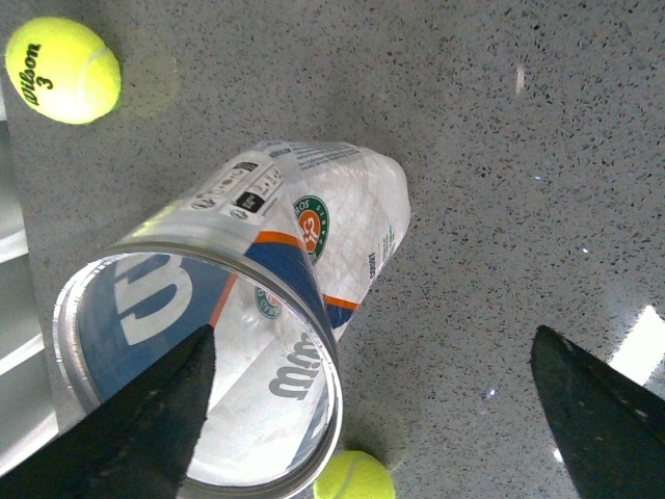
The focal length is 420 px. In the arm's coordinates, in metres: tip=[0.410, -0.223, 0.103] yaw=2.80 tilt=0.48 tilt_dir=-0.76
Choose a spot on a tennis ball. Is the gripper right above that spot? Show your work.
Tennis ball: at (63, 70)
Where the gripper would land: (472, 203)
Offset right in the image ≈ -0.266 m
Offset up in the image ≈ 0.076 m
Image right, in the arm's axes = (cos(yaw), sin(yaw)) = (cos(2.80), sin(2.80)) = (-0.942, 0.335)
Image up, in the arm's axes = (-sin(yaw), cos(yaw)) = (-0.335, -0.942)
Move = offset right · image right + offset up · image up = -0.266 · (-0.942, 0.335) + 0.076 · (-0.335, -0.942) = (0.225, -0.161) m
New position = tip + move = (0.410, -0.223) + (0.225, -0.161) = (0.635, -0.384) m
Distance to move = √(0.225² + (-0.161)²) = 0.277 m
Lined up (within 0.02 m)? 0.277 ≥ 0.02, so no
